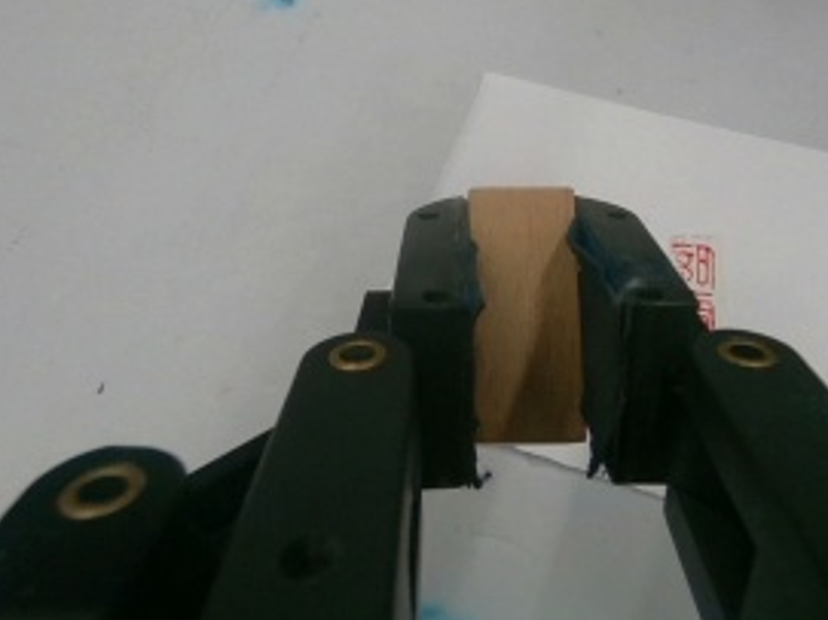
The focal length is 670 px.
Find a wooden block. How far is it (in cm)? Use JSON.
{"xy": [520, 218], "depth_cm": 10.5}
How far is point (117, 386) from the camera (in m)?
0.169
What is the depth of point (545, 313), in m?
0.102
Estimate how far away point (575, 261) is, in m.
0.103
